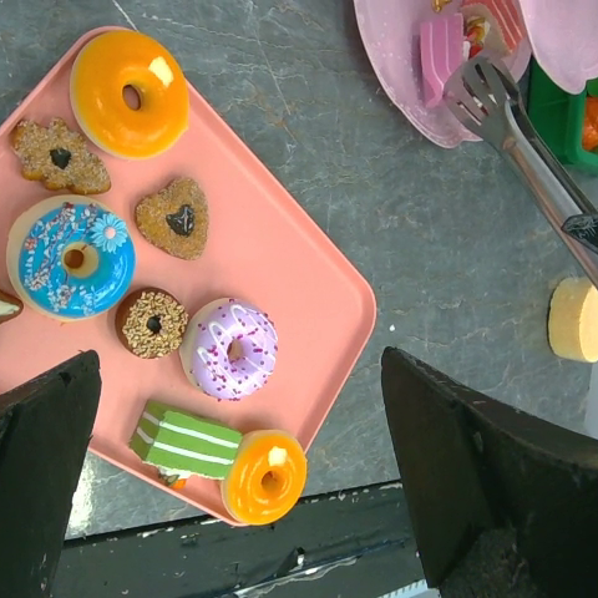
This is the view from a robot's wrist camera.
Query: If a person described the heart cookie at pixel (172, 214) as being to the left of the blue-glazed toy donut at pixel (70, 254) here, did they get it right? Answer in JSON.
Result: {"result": "no"}
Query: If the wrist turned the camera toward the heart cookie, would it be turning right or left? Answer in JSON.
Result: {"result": "left"}
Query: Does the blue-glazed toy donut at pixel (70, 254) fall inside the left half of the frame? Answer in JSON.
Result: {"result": "yes"}
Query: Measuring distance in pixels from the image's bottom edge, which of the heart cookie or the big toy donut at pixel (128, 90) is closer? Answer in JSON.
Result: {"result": "the heart cookie"}
